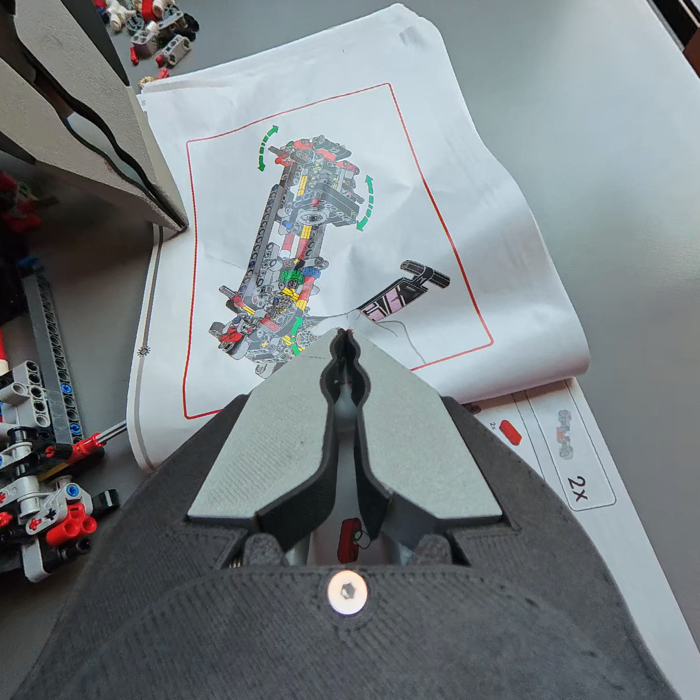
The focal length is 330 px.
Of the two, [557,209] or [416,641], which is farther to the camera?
[557,209]

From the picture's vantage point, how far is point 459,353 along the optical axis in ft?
0.461

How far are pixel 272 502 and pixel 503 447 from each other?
55 millimetres

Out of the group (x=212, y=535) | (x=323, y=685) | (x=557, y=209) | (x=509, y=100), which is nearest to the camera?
(x=323, y=685)

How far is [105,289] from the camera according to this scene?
7.65 inches

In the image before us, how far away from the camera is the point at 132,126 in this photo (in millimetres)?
168

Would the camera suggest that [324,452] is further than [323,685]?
Yes

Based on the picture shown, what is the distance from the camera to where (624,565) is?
118 millimetres

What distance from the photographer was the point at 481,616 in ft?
0.149

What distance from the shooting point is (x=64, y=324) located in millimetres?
189

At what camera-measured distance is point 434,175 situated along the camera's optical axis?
18.5cm

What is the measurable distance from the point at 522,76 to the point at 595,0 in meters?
0.074

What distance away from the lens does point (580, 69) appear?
0.201m

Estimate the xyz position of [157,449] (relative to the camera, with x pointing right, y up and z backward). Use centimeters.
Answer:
(-8.4, -4.5, -14.0)

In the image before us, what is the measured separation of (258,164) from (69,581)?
0.238 meters

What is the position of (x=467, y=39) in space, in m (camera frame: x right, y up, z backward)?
(0.075, 0.196, -0.223)

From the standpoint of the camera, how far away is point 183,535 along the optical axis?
0.059 meters

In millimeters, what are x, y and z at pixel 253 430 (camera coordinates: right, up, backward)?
(-25, -21, -83)

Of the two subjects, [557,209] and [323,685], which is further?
[557,209]

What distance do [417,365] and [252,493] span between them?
9.2 centimetres

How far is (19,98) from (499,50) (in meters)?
0.257

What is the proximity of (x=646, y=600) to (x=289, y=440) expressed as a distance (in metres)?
0.141

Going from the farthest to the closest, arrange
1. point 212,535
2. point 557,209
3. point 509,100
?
point 509,100
point 557,209
point 212,535
